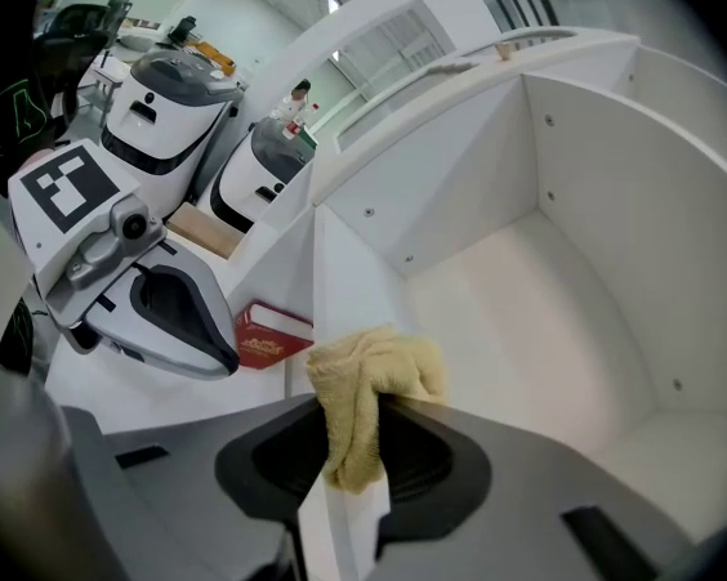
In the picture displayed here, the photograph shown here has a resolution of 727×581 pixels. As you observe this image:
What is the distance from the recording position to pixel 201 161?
3.281 ft

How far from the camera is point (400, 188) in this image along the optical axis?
0.240m

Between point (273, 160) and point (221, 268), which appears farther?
point (273, 160)

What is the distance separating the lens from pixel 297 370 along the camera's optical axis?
56.6 centimetres

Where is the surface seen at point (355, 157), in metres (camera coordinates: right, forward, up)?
(-0.009, 0.206, 0.156)

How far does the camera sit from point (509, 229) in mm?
305

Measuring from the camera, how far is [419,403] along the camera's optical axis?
8.0 centimetres

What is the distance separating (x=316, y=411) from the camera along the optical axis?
0.251ft

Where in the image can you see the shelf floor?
(552, 322)

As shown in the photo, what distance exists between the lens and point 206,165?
103.8 cm

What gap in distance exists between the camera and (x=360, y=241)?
0.927 ft

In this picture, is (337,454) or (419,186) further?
(419,186)

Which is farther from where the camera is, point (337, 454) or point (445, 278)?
point (445, 278)

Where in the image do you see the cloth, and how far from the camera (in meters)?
(370,375), 0.087 meters

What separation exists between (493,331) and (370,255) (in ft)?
0.735

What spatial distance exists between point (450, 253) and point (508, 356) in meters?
0.208

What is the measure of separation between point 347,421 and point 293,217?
1.808ft

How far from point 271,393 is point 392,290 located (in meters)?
0.503

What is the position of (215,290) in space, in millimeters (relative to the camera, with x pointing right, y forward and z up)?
(-118, 133, 1)
